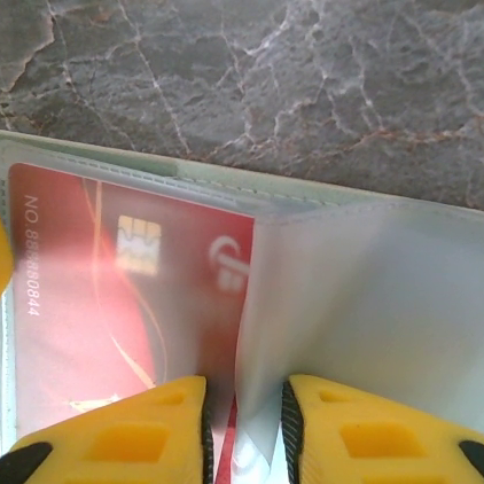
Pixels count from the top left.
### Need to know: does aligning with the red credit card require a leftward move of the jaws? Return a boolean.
True

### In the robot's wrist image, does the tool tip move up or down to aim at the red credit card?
Up.

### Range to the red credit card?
87 millimetres.

